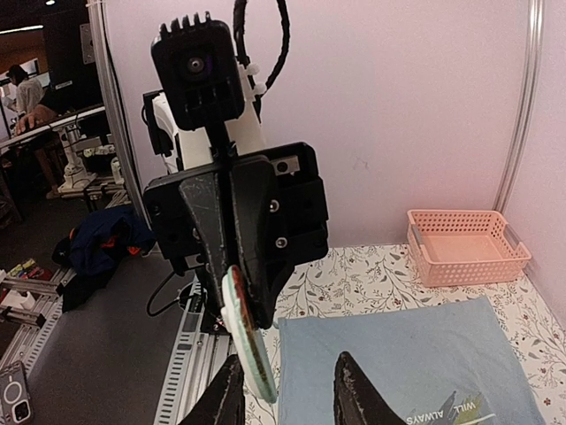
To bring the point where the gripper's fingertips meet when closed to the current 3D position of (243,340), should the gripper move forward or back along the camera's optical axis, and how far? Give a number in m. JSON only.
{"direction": "back", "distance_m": 0.027}

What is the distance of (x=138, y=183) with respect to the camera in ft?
2.342

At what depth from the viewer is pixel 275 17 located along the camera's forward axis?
0.523 metres

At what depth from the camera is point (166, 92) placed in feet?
0.399

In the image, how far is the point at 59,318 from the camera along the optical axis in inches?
22.17

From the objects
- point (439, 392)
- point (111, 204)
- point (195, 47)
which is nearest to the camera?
point (195, 47)

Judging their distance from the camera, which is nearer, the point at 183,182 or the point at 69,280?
the point at 183,182

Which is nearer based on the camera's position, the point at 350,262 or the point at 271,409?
the point at 271,409

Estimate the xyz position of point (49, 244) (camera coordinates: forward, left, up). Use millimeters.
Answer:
(2109, 2078, -300)

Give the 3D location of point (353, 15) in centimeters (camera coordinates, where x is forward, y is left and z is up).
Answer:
(52.0, -14.2, 40.1)

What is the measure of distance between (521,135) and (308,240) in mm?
786

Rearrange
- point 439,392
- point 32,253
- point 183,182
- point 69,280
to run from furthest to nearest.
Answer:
point 32,253 → point 69,280 → point 439,392 → point 183,182

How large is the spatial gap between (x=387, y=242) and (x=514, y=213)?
38.9 centimetres

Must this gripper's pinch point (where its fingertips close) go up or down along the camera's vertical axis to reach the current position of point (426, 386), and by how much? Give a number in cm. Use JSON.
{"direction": "down", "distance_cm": 25.0}

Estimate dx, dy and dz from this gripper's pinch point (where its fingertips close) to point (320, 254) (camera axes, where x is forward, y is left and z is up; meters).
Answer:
(0.083, -0.020, 0.027)

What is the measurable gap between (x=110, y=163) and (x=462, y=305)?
1335 mm

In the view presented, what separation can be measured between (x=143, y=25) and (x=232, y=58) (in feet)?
1.922

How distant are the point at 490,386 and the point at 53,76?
4.011ft

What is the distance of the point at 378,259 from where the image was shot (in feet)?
2.337

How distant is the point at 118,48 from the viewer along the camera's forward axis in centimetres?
53.6

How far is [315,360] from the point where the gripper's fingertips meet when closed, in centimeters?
45.9

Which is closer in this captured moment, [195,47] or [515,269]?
[195,47]

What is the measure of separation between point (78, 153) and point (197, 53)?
129.6 centimetres

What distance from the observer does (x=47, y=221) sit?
96.60 inches

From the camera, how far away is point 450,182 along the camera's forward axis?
2.365ft

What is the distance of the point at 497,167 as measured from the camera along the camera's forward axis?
691 mm

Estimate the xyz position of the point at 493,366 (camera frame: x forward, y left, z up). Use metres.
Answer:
(0.423, -0.395, -0.293)
